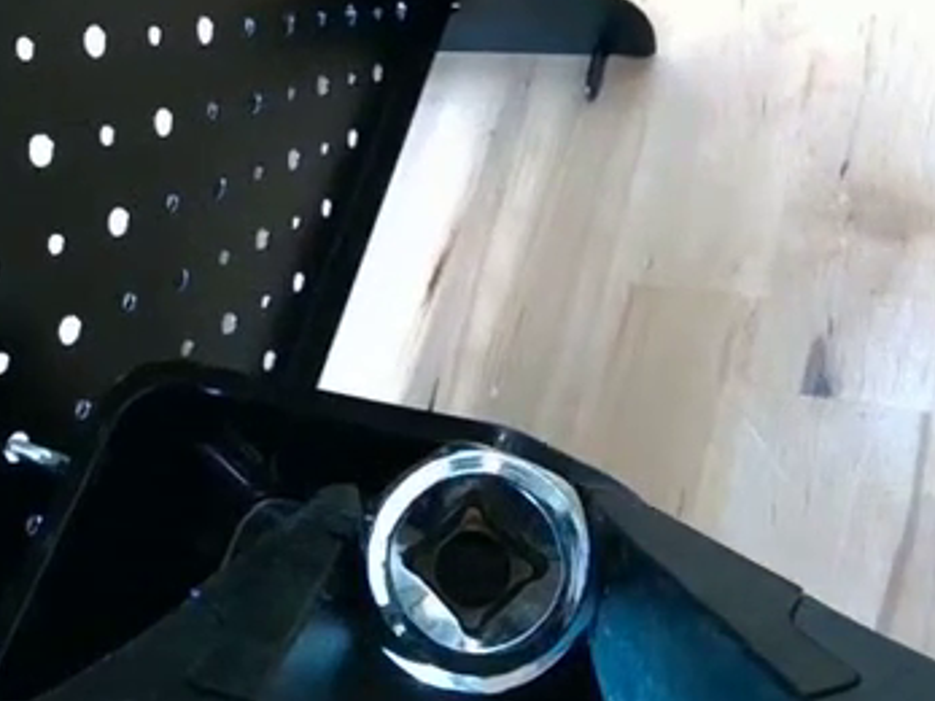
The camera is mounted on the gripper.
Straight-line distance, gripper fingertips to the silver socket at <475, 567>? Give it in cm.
0.9 cm
